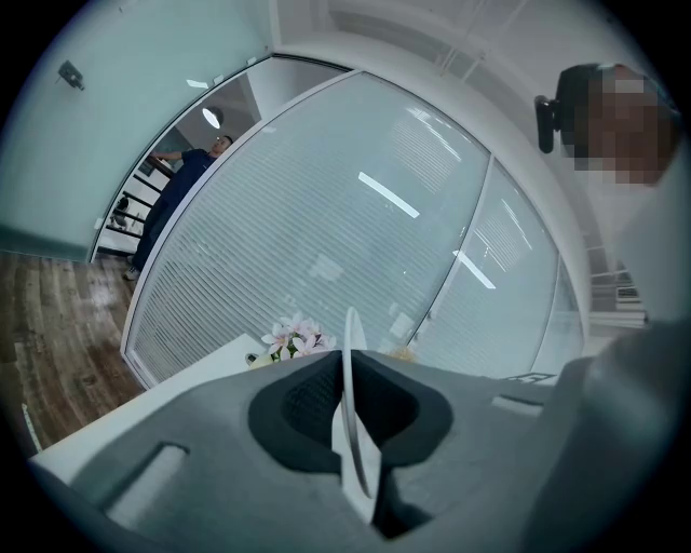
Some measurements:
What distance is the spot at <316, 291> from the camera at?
562 millimetres.

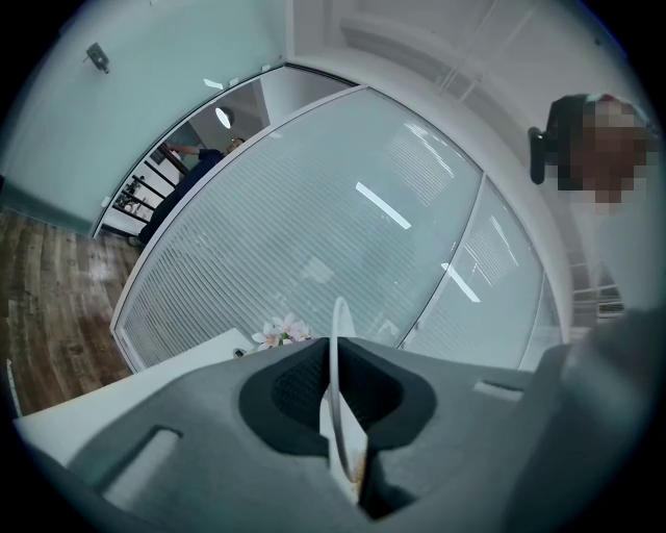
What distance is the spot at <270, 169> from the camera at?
613 millimetres.

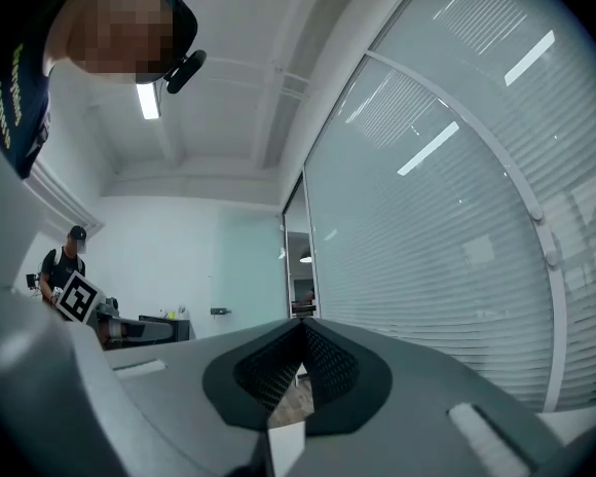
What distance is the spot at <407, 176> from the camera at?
471 millimetres.

